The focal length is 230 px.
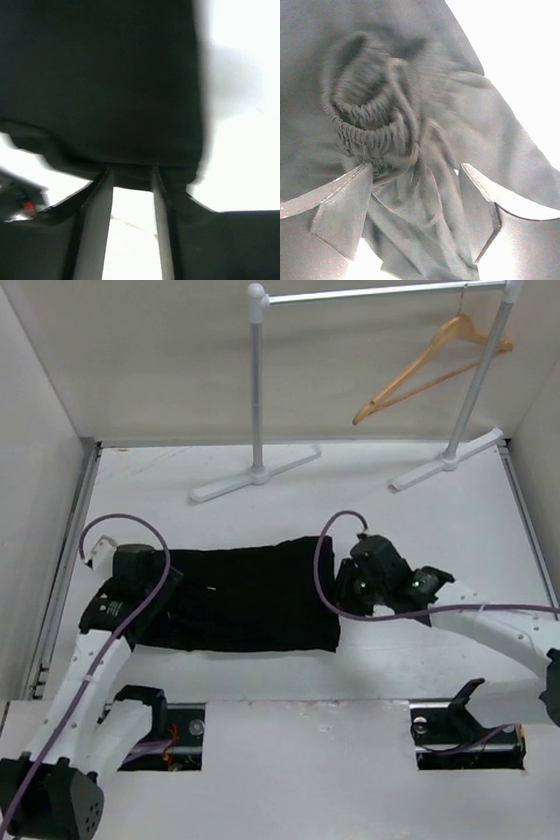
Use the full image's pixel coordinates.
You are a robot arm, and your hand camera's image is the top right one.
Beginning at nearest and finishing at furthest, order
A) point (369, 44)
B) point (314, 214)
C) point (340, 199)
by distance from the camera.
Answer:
point (314, 214), point (340, 199), point (369, 44)

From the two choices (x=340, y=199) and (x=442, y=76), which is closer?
(x=340, y=199)

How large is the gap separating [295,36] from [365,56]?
6.0cm

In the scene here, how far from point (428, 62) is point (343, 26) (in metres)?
0.08

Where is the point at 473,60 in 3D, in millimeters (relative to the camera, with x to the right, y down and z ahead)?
(58, -86, 246)

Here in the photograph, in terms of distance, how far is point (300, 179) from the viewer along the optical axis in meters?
0.21

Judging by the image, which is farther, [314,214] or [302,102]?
[302,102]

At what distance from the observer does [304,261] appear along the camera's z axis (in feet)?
0.23

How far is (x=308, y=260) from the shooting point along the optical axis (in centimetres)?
7.4

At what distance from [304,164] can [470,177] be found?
0.17 m

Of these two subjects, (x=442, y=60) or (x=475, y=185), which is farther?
(x=442, y=60)

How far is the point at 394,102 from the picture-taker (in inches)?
7.53

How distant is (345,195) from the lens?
104 millimetres

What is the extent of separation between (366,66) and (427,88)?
6.6cm

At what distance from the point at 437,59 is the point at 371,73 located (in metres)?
0.07

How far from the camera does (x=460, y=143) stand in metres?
0.25

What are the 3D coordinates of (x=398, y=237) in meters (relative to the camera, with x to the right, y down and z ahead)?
(-0.022, 0.100, 0.232)

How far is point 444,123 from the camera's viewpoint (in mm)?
243

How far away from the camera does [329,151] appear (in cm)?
21.1

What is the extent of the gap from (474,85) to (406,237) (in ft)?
0.58

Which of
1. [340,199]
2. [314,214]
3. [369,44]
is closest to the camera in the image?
[314,214]

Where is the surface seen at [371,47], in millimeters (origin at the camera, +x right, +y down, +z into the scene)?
(-43, -81, 202)

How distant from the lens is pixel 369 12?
205 mm
